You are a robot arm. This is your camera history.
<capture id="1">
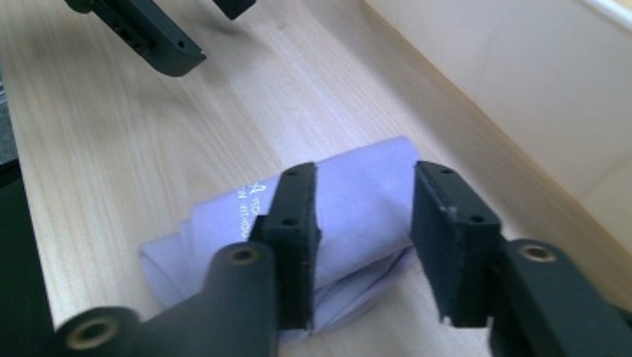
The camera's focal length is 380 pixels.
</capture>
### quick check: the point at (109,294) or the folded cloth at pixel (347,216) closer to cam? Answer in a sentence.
Of the point at (109,294) and the folded cloth at pixel (347,216), nearest the camera position is the folded cloth at pixel (347,216).

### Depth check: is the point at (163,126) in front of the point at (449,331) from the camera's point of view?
no

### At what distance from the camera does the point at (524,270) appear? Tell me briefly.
The point at (524,270) is at a depth of 62mm.

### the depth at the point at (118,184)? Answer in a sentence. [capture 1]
In camera coordinates, the point at (118,184) has a depth of 178mm.

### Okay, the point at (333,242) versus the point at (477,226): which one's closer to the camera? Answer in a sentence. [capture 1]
For the point at (333,242) versus the point at (477,226), closer to the camera is the point at (477,226).

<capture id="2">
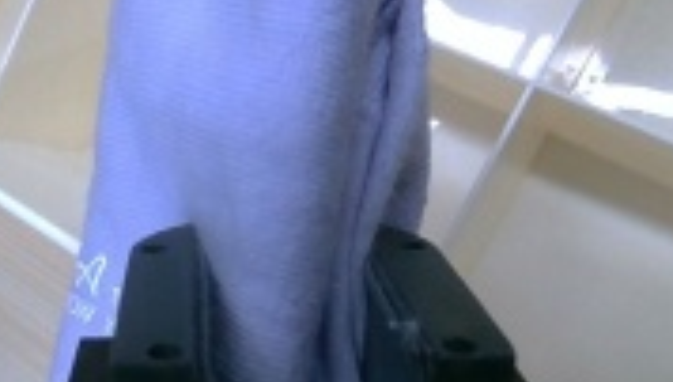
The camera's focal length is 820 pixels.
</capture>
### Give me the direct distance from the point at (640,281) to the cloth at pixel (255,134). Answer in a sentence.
Between the point at (640,281) and the cloth at pixel (255,134), the distance is 134mm.

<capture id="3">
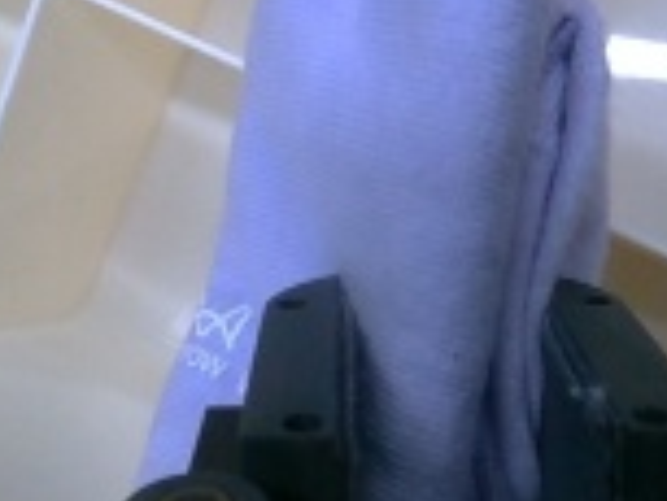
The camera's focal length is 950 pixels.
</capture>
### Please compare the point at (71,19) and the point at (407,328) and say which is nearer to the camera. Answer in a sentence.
Depth-wise, of the point at (71,19) and the point at (407,328), the nearer is the point at (407,328).

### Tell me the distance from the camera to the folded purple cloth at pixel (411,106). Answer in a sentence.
The folded purple cloth at pixel (411,106) sits 91mm from the camera.

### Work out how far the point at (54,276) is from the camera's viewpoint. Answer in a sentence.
In camera coordinates, the point at (54,276) has a depth of 185mm.

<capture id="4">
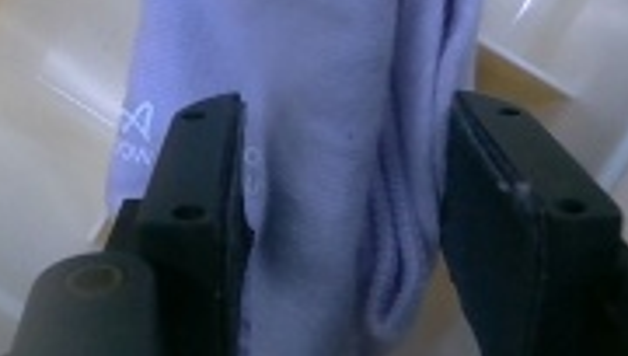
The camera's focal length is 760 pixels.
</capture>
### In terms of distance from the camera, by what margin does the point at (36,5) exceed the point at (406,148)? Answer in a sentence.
The extra depth of the point at (36,5) over the point at (406,148) is 79mm.

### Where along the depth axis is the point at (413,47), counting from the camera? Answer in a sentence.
In this image, the depth of the point at (413,47) is roughly 93mm.

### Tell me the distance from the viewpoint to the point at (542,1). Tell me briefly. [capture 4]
The camera depth at the point at (542,1) is 166mm.

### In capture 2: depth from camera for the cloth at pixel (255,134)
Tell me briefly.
The cloth at pixel (255,134) is at a depth of 89mm.

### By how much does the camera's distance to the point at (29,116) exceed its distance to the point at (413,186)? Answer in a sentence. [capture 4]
Relative to the point at (413,186), the point at (29,116) is further back by 71mm.

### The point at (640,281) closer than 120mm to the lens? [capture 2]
no

